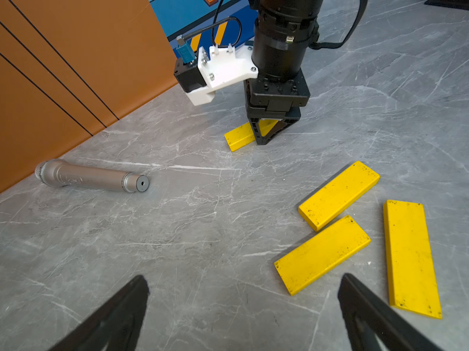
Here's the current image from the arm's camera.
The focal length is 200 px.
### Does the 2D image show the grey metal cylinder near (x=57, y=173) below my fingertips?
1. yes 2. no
2

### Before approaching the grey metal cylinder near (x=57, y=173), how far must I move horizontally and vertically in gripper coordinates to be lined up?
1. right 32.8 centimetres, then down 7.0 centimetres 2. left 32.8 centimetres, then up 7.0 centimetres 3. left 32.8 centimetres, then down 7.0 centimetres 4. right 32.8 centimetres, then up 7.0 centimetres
3

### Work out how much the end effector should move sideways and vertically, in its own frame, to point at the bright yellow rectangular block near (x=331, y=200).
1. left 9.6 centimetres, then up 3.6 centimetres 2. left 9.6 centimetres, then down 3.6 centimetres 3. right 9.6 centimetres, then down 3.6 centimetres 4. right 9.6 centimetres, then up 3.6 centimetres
3

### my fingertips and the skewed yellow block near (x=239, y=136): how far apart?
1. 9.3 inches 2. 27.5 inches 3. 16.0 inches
1

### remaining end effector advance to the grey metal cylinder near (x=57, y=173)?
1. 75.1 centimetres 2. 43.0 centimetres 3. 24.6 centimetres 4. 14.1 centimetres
3

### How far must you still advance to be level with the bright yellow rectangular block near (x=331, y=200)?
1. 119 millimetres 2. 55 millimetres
1

